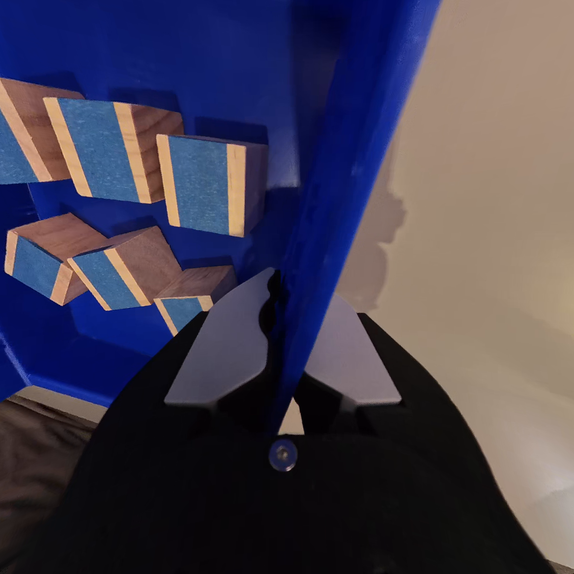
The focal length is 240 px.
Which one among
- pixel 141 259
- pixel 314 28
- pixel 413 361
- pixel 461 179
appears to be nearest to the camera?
pixel 413 361

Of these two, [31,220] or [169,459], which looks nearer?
[169,459]

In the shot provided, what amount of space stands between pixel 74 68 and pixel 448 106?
0.611 feet

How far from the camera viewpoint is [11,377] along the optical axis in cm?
18.1

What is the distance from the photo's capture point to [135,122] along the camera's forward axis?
0.101 meters

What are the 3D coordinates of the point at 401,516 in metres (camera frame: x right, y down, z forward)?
(0.020, 0.040, 0.042)

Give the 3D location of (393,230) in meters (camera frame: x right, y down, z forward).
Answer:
(0.063, -0.033, 0.143)

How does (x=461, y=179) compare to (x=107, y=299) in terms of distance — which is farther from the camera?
(x=107, y=299)

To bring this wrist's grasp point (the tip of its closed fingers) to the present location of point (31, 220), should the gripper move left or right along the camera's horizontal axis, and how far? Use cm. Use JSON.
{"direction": "left", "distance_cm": 17.3}

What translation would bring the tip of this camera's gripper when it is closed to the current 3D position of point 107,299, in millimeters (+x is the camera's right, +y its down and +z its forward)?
(-111, 14, 5)

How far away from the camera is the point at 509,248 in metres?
0.137

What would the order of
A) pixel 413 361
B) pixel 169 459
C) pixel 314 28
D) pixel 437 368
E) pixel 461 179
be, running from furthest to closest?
pixel 437 368 > pixel 461 179 > pixel 314 28 > pixel 413 361 > pixel 169 459

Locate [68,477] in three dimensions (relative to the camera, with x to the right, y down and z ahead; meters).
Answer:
(-0.325, 0.284, 0.359)

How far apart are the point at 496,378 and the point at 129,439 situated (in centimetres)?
24.1

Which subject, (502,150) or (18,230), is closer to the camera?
(502,150)

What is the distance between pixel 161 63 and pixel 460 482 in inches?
7.47

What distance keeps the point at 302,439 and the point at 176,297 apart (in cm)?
11.7

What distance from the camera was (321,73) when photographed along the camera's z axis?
0.354ft

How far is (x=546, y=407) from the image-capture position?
19.3cm

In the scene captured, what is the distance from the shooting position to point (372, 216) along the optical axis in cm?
14.0

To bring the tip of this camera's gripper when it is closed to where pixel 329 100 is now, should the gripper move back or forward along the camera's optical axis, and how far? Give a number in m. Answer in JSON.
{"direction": "back", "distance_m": 0.038}

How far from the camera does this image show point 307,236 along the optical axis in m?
0.091

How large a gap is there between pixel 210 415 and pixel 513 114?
17.0 cm

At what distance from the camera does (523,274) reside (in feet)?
0.470

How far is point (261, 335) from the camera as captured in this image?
0.086 metres

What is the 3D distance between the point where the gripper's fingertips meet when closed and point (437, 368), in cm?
14.8

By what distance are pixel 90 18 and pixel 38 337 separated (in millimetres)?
210
